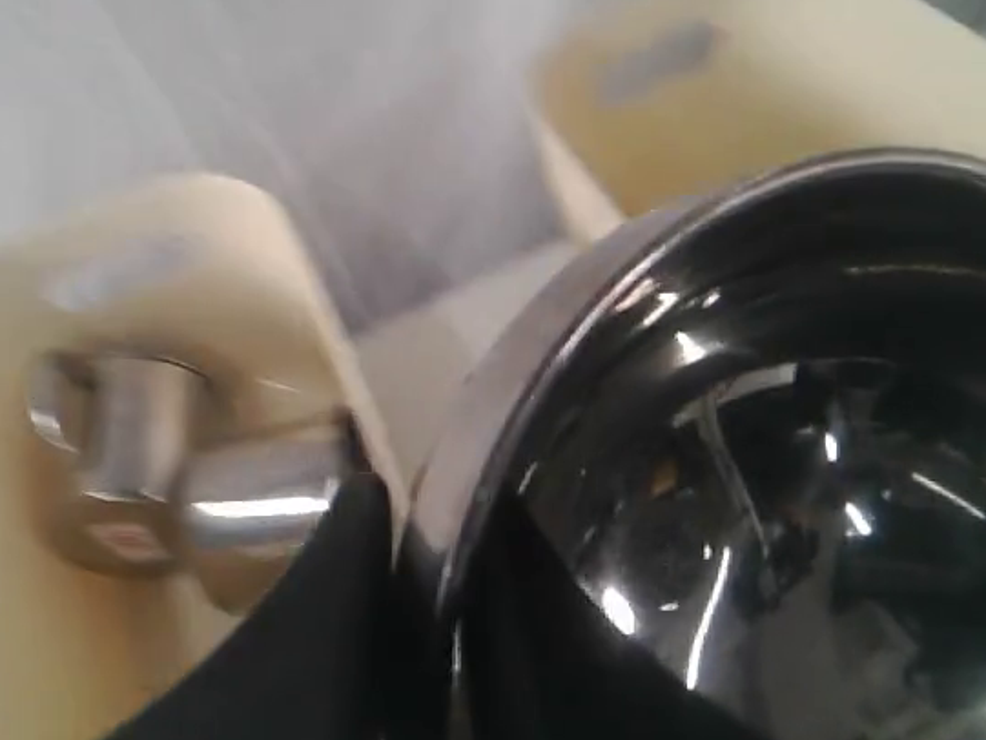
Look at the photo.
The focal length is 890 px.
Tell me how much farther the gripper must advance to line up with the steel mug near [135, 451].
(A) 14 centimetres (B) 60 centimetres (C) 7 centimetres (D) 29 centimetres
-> (D) 29 centimetres
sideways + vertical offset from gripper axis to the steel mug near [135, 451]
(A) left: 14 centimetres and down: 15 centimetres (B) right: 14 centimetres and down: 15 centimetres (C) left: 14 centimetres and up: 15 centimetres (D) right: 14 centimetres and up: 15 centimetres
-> (A) left: 14 centimetres and down: 15 centimetres
